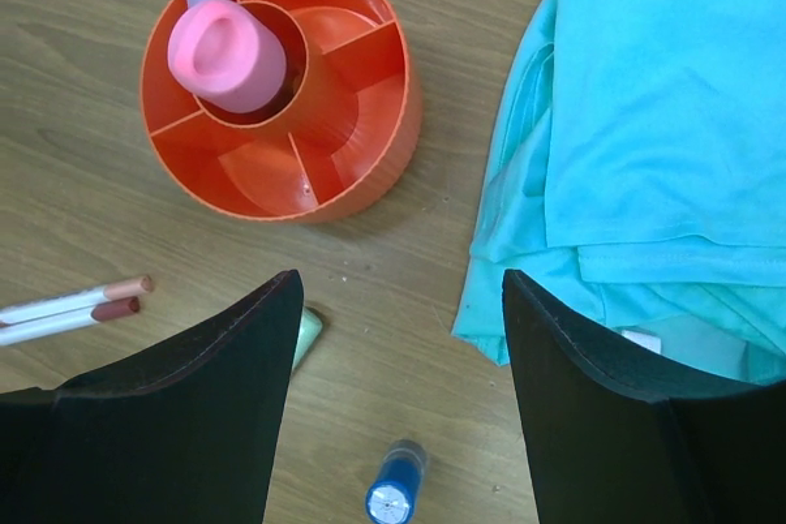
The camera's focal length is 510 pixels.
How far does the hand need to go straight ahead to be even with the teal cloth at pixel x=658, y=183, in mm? Approx. 137 mm
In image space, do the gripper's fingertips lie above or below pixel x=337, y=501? Above
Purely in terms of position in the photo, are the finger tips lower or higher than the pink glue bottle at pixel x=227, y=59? Lower
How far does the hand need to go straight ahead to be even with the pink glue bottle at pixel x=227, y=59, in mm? Approx. 103 mm
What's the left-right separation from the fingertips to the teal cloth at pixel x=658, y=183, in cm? Right by 15.5 cm
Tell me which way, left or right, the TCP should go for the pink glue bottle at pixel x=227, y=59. Left
